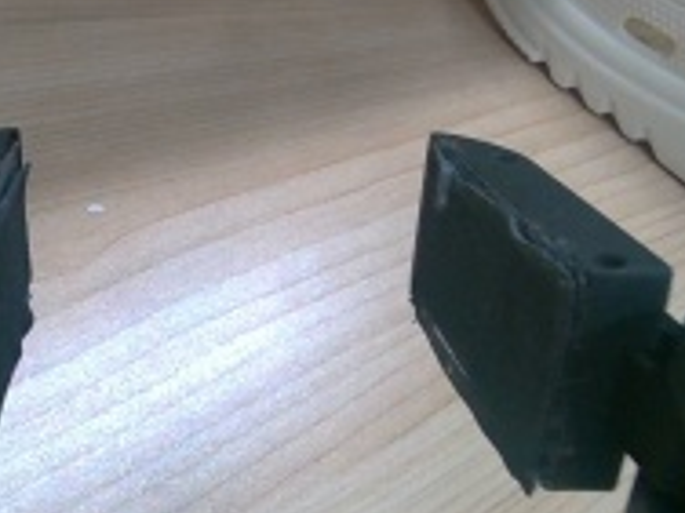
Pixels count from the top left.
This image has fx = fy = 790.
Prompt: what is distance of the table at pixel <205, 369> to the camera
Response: 0.181 m

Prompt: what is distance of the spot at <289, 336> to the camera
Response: 0.197 m

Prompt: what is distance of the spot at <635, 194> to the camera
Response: 0.300 m

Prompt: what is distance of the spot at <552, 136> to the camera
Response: 0.301 m

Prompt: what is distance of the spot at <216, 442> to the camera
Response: 0.172 m

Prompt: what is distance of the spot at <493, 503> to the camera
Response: 0.196 m

